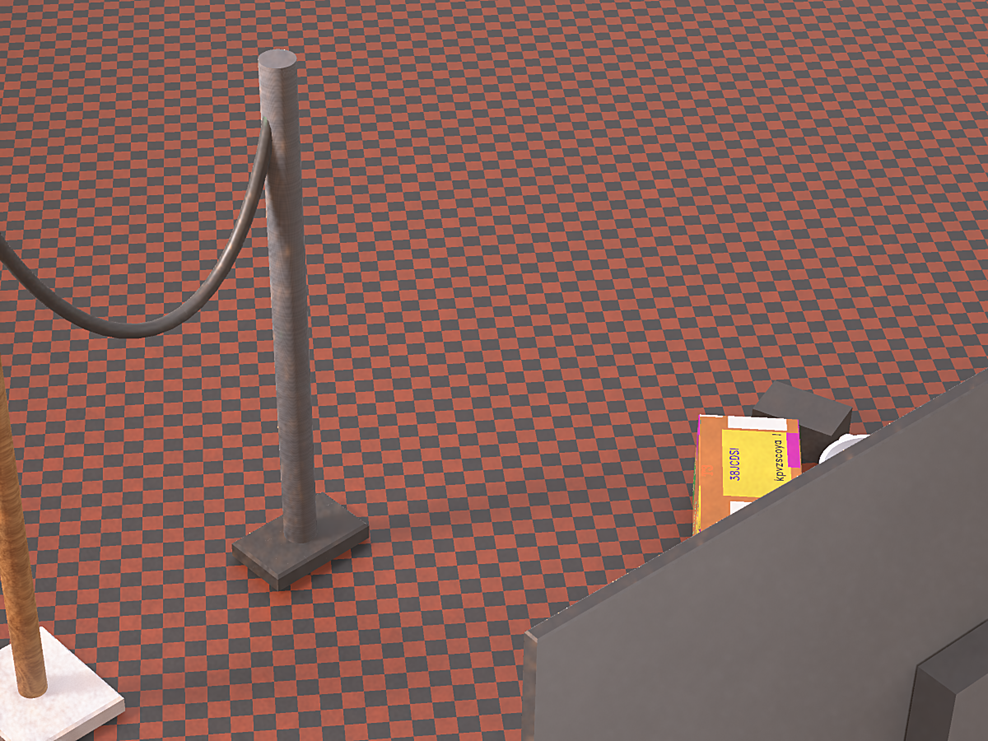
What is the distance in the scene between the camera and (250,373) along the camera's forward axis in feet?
5.926

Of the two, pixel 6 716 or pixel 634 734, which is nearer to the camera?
pixel 634 734

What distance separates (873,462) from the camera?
3.408 feet

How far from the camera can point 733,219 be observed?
198.5 cm

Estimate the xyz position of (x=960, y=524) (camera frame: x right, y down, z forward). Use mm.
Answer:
(222, 73, 1121)

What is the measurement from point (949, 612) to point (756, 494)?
43.8cm

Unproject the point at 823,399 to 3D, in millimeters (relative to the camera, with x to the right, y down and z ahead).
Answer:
(244, 22, 1741)

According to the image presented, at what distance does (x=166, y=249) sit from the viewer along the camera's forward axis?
1939mm

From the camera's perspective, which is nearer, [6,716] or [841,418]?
[6,716]

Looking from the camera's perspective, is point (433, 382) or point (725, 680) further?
point (433, 382)

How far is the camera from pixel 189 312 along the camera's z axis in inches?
57.09

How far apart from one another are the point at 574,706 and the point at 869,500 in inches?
6.91

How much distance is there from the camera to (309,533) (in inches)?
63.98

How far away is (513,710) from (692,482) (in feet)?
0.875

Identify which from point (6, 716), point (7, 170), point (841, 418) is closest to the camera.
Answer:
point (6, 716)

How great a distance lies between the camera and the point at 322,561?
1.627 m

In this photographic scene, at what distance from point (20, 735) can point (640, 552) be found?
44.7 cm

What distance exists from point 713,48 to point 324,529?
0.782 metres

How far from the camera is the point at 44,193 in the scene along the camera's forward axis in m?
2.004

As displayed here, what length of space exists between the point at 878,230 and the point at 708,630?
1.012m

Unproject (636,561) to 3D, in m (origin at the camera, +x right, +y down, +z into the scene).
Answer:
(0.099, 0.133, 1.640)

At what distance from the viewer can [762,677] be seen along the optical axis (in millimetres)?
1067

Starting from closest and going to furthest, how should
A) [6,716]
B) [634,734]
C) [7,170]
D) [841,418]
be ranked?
[634,734] < [6,716] < [841,418] < [7,170]
